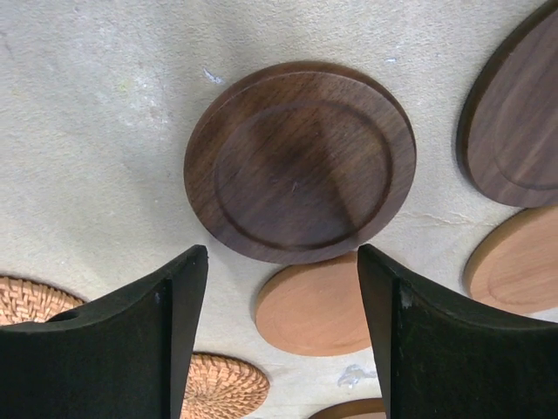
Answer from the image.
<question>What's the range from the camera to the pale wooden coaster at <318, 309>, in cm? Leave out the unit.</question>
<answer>18.8</answer>
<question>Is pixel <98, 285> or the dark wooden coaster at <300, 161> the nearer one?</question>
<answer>dark wooden coaster at <300, 161></answer>
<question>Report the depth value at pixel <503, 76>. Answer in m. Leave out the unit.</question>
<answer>0.113</answer>
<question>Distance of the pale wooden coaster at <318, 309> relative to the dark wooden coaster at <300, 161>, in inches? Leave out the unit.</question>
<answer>3.7</answer>
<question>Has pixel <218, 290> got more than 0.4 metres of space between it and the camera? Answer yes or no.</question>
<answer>No.</answer>
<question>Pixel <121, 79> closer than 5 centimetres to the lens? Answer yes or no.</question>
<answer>No.</answer>
